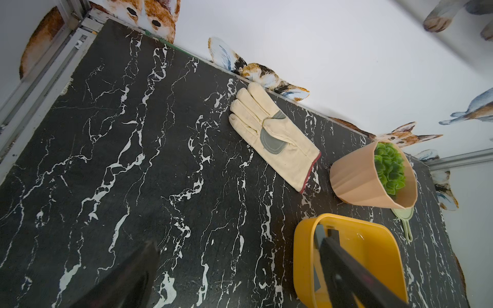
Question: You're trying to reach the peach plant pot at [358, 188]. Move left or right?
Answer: Right.

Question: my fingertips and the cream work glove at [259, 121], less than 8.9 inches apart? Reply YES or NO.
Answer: NO.

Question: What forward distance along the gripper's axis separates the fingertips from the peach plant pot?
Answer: 9.0 inches.

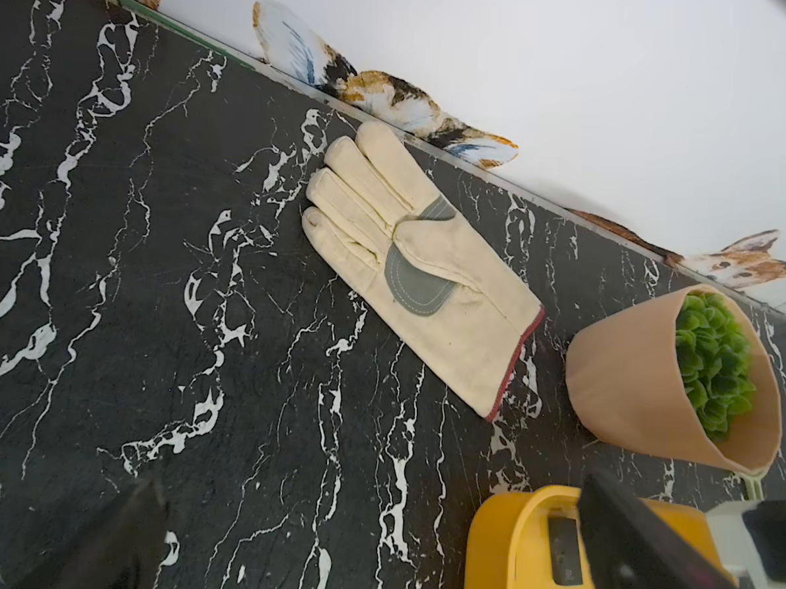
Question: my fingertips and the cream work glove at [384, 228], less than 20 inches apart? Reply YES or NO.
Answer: YES.

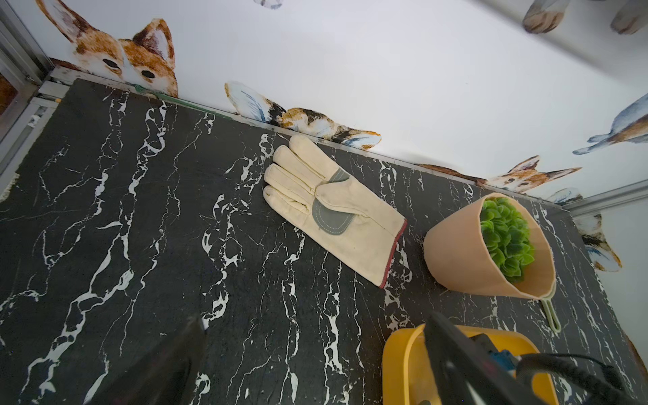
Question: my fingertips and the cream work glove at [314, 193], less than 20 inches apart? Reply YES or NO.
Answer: YES.

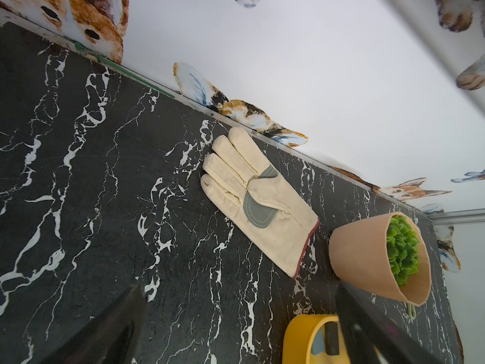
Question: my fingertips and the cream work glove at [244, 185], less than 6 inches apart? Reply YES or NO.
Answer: NO.

